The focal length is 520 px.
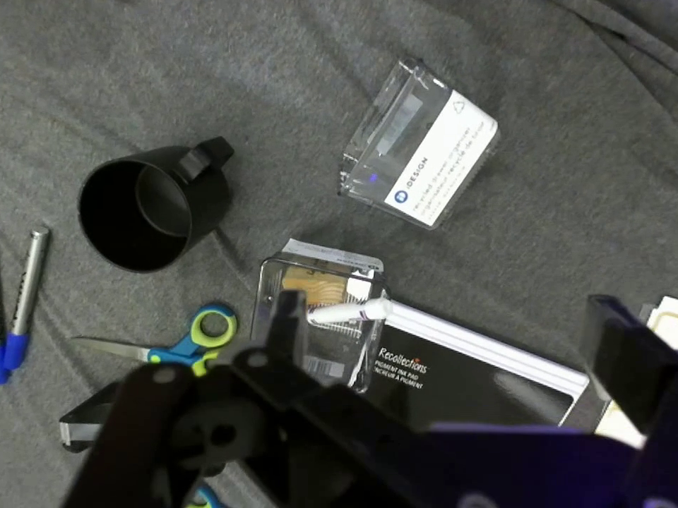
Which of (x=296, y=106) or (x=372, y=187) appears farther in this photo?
(x=296, y=106)

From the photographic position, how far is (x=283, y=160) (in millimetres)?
460

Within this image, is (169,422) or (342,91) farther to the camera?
(342,91)

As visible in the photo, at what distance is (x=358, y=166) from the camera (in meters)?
0.35

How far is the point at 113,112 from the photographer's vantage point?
0.47 meters

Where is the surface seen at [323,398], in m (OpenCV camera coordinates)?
(-0.003, 0.026, 0.095)

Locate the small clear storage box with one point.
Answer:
(424,144)

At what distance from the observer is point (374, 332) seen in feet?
1.53

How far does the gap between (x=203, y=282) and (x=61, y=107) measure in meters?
0.20

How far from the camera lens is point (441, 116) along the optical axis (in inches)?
13.02

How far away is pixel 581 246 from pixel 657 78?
0.14m

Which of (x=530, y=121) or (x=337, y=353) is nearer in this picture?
(x=530, y=121)

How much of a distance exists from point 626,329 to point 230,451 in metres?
0.10

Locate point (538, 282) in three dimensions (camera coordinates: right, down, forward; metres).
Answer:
(0.176, 0.025, 0.451)

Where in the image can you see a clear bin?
[318,346]

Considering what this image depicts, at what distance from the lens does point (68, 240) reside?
518 millimetres

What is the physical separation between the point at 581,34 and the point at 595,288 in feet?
0.68

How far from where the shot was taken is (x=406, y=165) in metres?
0.34

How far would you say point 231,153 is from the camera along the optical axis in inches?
16.78
